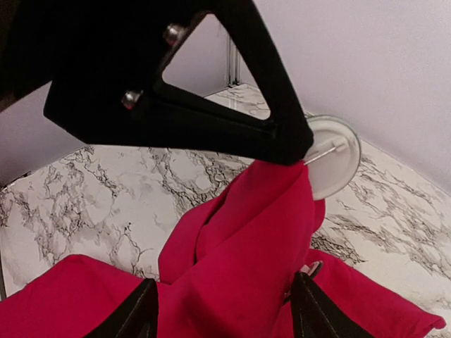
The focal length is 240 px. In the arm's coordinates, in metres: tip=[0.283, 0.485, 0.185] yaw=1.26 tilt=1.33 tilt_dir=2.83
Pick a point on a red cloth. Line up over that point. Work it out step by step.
Red cloth: at (239, 253)
Spot straight below the gripper: below the picture
Offset right in the picture ≈ 0.007 m
Offset up in the picture ≈ 0.010 m
Picture right, in the arm's axes = (cos(yaw), sin(yaw)) = (cos(1.26), sin(1.26)) = (0.306, 0.952)
Picture up, in the arm's axes = (-sin(yaw), cos(yaw)) = (-0.952, 0.306)
Move = offset right * picture right + offset up * picture up = 0.007 * (0.306, 0.952) + 0.010 * (-0.952, 0.306) = (-0.007, 0.010) m
New position = tip + move = (0.283, 0.485) + (-0.007, 0.010) = (0.276, 0.495) m
Length of the move = sqrt((-0.007)^2 + 0.010^2) = 0.012 m
Lined up before the move (within 0.02 m)? 0.012 < 0.02, so yes
